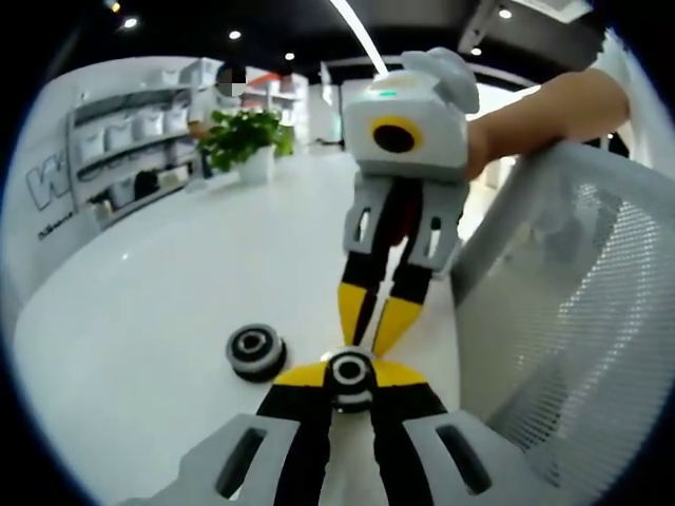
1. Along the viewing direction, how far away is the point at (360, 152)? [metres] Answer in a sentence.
The point at (360, 152) is at a depth of 0.126 m.
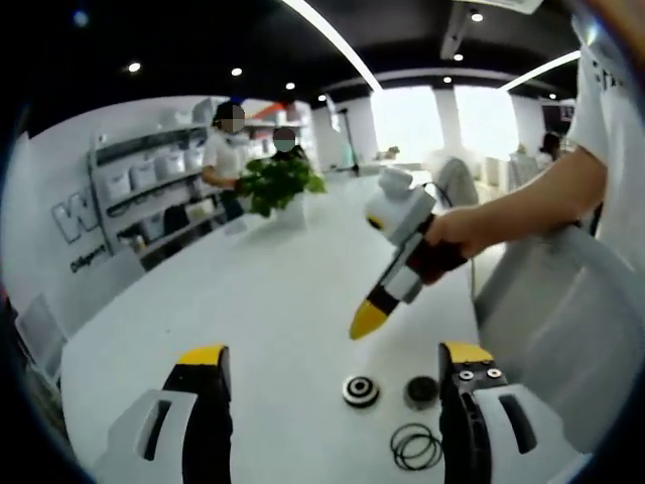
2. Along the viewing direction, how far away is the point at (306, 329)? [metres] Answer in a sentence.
The point at (306, 329) is at a depth of 0.336 m.
